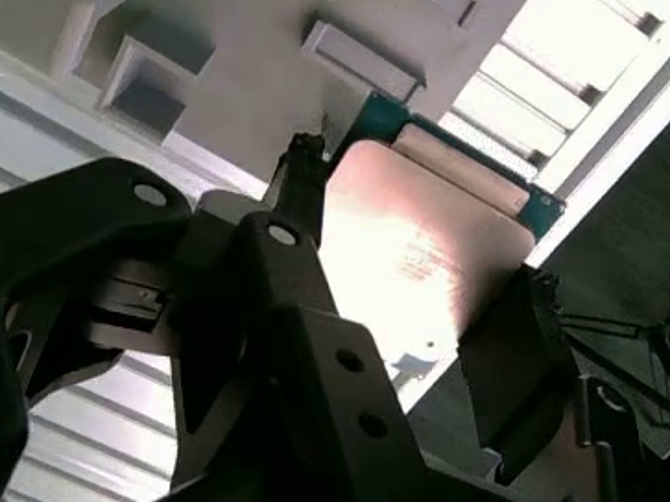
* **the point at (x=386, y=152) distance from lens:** 134 mm.
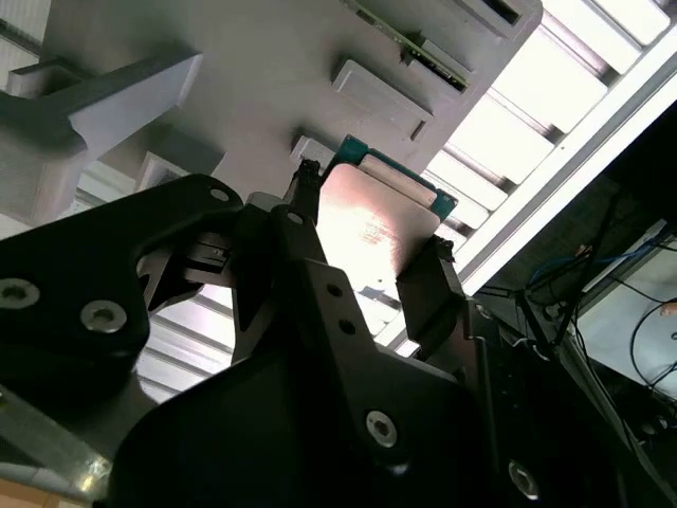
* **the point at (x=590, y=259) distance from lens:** 1101 mm.
